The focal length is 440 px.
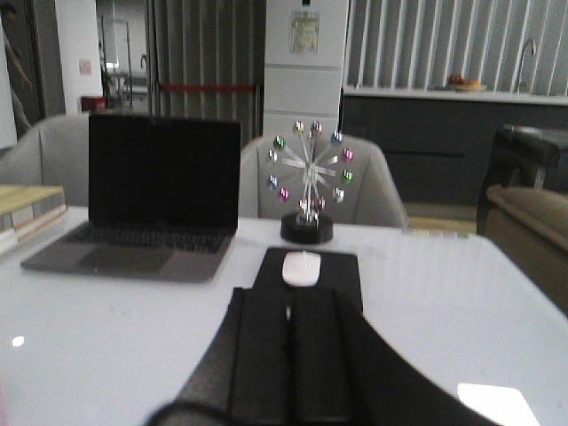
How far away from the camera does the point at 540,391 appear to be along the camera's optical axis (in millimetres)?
469

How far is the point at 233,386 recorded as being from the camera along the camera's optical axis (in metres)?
0.079

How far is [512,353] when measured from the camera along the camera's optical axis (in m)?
0.532

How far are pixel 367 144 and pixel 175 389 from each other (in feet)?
2.519

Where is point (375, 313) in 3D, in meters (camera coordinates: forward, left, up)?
(0.604, -0.130, -0.153)

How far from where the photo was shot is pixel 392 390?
0.256ft

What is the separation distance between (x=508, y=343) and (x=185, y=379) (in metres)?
0.395

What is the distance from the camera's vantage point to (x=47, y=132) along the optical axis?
1212 mm

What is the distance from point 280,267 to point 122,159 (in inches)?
15.24

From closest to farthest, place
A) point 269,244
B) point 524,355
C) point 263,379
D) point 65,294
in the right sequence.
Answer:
point 263,379 < point 524,355 < point 65,294 < point 269,244

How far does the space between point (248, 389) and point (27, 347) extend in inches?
20.80

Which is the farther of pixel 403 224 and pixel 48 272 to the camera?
pixel 403 224

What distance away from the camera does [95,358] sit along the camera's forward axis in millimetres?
491

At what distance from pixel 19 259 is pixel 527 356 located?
752 mm

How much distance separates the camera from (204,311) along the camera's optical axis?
590 mm

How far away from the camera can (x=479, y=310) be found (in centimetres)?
62.5

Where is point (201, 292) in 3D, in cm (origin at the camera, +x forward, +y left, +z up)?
(63.9, 11.7, -13.1)

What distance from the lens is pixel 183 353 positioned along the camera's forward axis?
50.4cm

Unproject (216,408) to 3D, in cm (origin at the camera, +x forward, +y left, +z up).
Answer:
(7.4, 1.1, -3.5)

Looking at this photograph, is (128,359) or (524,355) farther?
(524,355)

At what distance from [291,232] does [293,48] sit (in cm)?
252.0

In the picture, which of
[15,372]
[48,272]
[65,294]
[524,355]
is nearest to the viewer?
[15,372]

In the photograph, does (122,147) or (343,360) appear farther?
(122,147)
